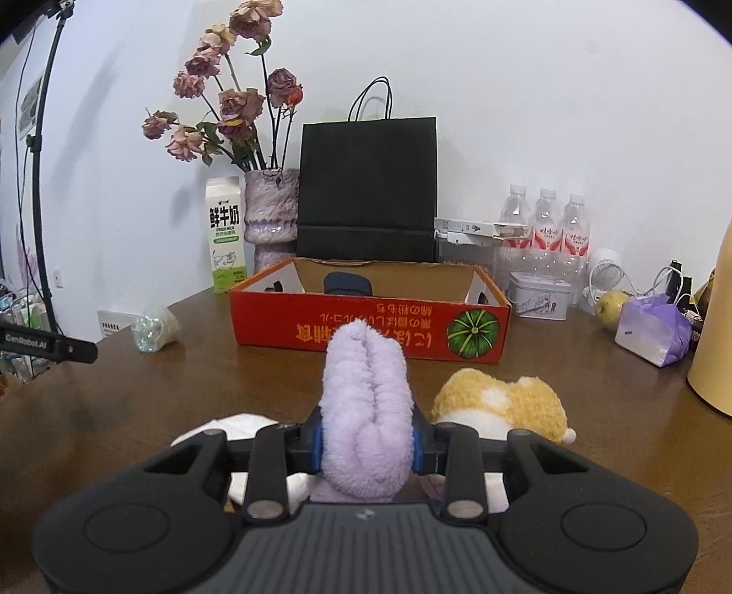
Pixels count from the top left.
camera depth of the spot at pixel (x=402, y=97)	57.2 cm.
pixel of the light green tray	Not found.
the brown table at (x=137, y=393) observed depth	29.5 cm.
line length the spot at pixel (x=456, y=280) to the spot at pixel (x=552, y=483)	52.9 cm.
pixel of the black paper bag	(x=366, y=188)
